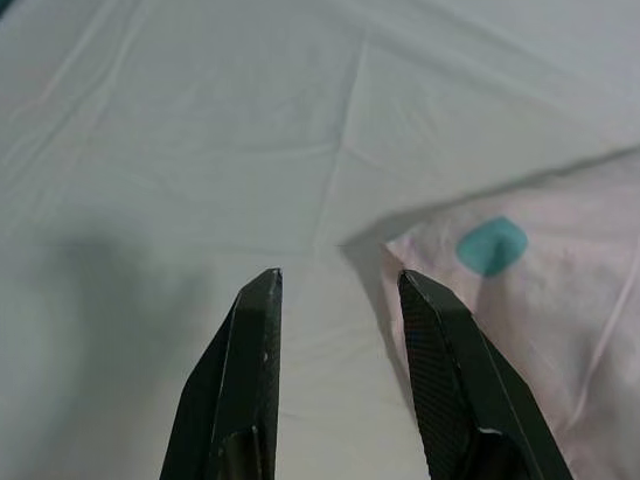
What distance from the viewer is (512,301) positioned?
288 millimetres

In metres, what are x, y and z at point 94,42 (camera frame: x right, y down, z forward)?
(-0.241, -0.211, 0.488)

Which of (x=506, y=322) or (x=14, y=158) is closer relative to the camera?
(x=506, y=322)

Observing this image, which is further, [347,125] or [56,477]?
[347,125]

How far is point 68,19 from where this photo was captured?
0.499 meters

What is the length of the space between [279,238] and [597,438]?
0.823 feet

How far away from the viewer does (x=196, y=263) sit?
38.5 cm

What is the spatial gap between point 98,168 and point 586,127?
469 millimetres

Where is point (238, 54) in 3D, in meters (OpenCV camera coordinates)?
(-0.086, -0.196, 0.490)

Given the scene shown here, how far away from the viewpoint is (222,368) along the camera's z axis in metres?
0.078

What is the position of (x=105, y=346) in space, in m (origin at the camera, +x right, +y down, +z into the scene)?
(-0.163, 0.081, 0.356)

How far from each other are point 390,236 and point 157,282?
195 millimetres

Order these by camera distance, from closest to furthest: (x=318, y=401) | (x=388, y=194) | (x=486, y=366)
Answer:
(x=486, y=366)
(x=318, y=401)
(x=388, y=194)

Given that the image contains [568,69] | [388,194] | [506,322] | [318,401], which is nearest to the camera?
[506,322]

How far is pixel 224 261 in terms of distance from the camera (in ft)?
1.270

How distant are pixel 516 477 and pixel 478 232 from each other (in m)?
0.244

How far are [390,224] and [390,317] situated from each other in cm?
8.1

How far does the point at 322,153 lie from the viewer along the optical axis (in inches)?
17.19

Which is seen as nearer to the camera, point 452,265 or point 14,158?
point 452,265

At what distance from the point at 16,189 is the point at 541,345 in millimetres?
430

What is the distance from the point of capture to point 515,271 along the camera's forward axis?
0.936ft

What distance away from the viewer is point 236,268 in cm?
38.5

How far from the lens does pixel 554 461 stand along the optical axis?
0.219 feet
